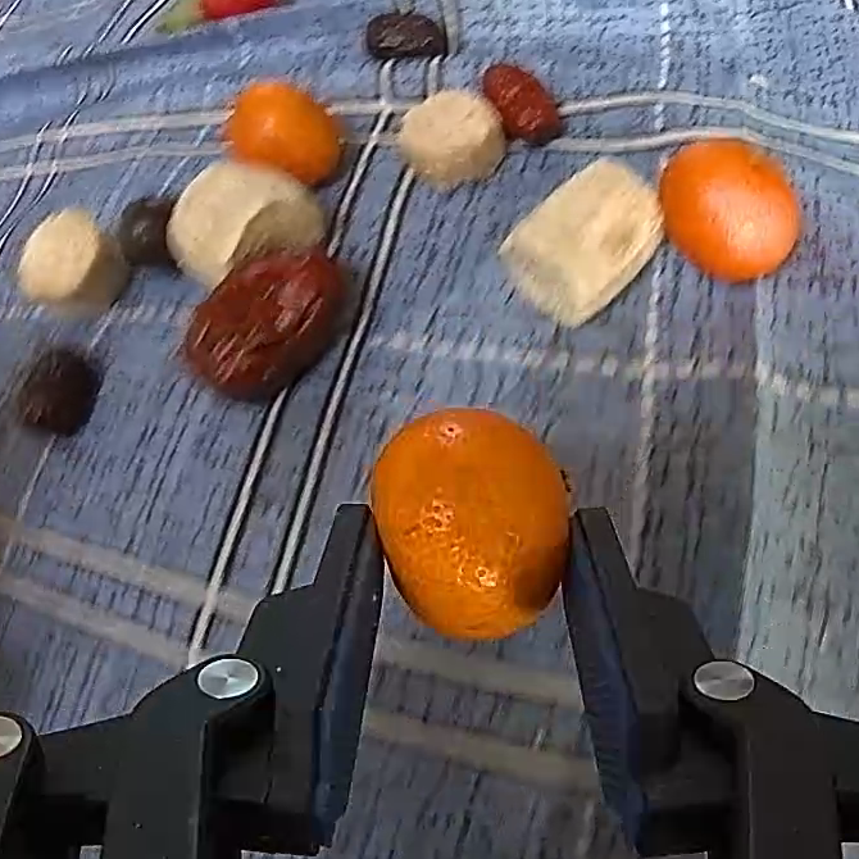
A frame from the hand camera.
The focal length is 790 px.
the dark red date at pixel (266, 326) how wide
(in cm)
2.9 centimeters

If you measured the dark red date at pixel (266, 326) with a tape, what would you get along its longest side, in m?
0.041 meters

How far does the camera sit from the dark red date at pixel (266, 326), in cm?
17.6 centimeters

